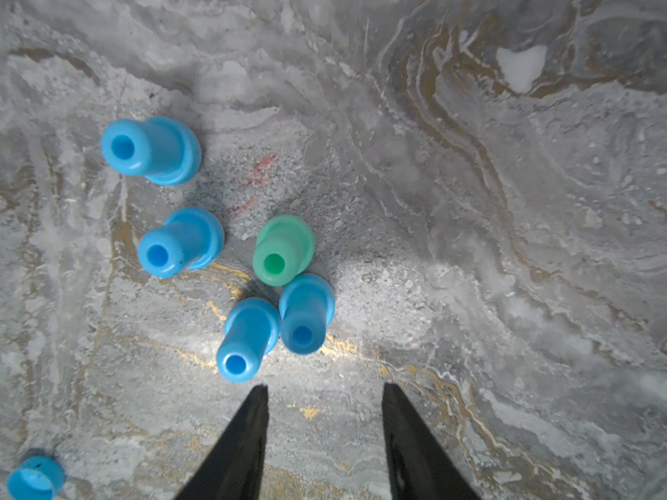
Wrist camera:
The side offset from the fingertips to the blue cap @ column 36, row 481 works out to 7in to the left.
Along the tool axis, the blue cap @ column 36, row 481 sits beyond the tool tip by 1in.
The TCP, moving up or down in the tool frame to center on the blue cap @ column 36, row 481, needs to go 4in down.
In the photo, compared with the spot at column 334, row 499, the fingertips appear higher.
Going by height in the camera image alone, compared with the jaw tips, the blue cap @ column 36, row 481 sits lower.
